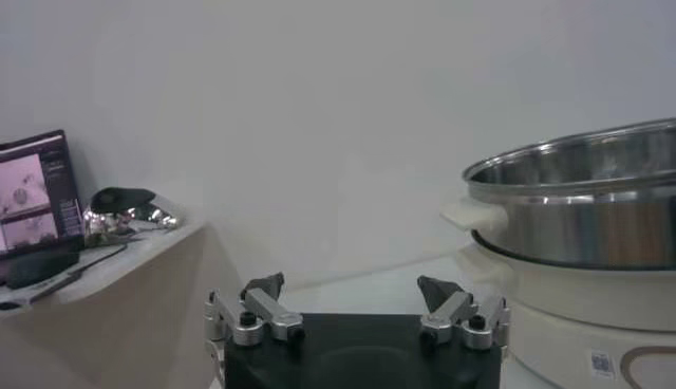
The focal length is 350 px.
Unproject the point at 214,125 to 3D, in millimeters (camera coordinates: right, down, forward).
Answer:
(-254, -144, 706)

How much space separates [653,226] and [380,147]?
49.0 centimetres

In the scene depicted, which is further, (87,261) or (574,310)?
(87,261)

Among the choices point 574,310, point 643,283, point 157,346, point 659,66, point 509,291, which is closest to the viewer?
point 643,283

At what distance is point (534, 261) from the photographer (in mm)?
310

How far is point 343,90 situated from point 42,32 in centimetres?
61.0

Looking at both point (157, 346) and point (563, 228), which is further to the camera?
point (157, 346)

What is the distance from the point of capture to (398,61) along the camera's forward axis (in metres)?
0.667

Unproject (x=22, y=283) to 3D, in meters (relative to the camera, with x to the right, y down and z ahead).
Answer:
(-0.448, 0.124, 0.486)

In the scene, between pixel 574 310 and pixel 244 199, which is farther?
pixel 244 199

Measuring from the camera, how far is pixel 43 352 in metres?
0.827

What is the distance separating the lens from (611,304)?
279mm

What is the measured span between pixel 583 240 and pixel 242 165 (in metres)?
0.603

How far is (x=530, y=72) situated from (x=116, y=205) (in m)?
0.827

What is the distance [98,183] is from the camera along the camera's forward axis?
0.733m

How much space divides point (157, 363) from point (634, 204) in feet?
3.124

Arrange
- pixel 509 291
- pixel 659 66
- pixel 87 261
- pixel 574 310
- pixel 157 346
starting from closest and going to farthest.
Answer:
pixel 574 310 < pixel 509 291 < pixel 87 261 < pixel 659 66 < pixel 157 346

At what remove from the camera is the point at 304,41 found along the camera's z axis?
2.195ft

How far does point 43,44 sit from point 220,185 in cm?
44.3

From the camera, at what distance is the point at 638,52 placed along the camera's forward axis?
63.5 centimetres

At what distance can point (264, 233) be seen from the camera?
0.745 meters

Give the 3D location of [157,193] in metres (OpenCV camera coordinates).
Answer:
(-0.385, -0.005, 0.733)

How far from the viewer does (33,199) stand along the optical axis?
0.706 m
